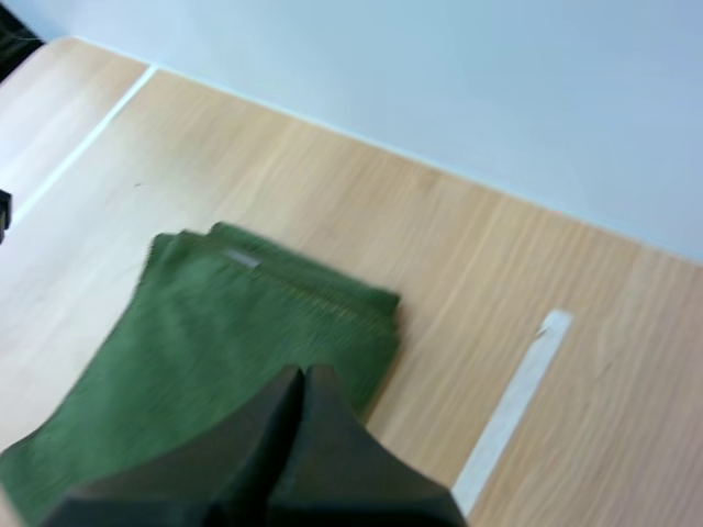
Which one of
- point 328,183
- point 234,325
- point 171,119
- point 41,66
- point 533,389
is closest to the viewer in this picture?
point 533,389

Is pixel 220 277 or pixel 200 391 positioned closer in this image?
pixel 200 391

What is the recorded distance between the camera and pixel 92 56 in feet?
1.588

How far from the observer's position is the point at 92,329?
1.028 feet

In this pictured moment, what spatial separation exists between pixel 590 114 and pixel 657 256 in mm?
97

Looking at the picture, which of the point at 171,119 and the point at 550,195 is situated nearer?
the point at 550,195

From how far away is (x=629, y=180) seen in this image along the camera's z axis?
200 mm

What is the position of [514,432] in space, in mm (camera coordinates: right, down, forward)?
(79, 82, 211)

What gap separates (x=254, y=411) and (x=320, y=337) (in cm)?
14.4

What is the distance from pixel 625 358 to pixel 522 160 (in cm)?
11.5

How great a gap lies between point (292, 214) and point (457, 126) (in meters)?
0.129

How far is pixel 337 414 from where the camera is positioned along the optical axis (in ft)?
0.278

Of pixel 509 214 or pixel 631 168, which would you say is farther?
pixel 509 214

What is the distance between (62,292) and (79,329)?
0.148ft

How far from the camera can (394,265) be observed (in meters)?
0.268

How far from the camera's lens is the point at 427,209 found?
0.278 meters

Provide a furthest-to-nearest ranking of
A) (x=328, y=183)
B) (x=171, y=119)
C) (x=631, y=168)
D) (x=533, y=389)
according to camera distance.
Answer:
(x=171, y=119)
(x=328, y=183)
(x=533, y=389)
(x=631, y=168)

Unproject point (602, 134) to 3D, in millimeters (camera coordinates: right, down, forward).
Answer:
(108, -59, 186)

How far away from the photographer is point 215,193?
33.7cm

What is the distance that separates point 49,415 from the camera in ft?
0.957

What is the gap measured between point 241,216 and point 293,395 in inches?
9.70

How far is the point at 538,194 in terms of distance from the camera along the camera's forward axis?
254mm

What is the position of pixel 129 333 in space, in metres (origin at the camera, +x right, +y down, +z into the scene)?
(-0.145, 0.042, 0.270)
